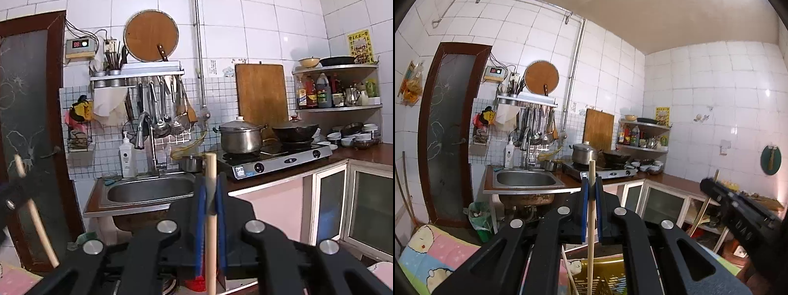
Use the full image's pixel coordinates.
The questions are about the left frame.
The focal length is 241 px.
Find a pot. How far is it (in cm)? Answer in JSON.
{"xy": [241, 136], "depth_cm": 131.1}
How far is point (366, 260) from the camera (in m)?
1.156
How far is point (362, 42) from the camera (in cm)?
171.1
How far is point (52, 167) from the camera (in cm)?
132.1
